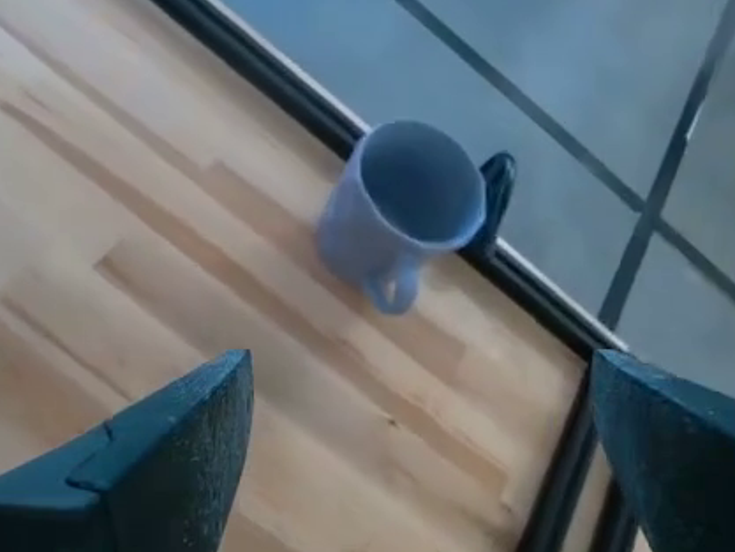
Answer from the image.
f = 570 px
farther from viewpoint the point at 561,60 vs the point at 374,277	the point at 561,60
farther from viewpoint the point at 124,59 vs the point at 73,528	the point at 124,59
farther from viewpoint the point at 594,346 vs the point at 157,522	the point at 594,346
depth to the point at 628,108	2072 mm
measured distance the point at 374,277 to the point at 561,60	1935 mm
